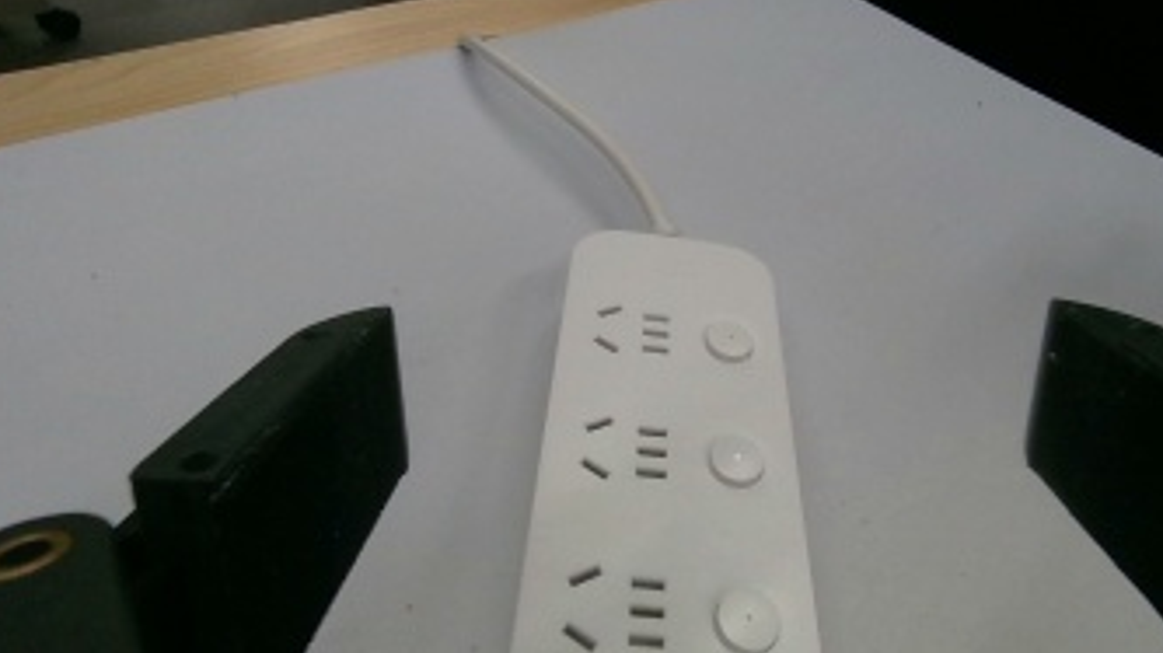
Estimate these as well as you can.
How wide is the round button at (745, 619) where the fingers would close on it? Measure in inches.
roughly 0.5 in
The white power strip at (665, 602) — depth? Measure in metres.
Estimated at 0.168 m.
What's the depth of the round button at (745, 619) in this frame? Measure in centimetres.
About 16.6 cm from the camera.
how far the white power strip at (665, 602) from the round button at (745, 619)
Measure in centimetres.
~1.8 cm
